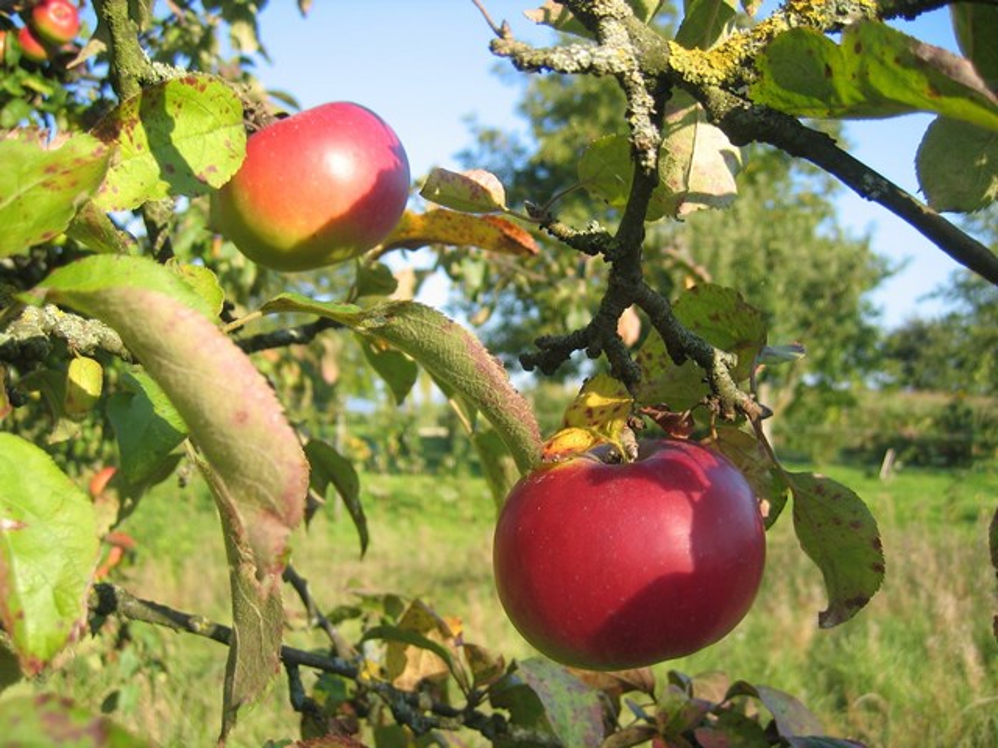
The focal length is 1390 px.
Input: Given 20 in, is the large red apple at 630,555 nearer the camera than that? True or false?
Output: True.
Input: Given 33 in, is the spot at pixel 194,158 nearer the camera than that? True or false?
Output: True.
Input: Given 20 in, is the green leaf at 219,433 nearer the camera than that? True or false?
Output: True.
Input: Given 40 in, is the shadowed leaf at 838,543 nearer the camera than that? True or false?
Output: True.
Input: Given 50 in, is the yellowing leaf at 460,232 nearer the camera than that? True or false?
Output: True.
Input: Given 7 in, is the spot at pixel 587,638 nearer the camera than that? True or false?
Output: False.
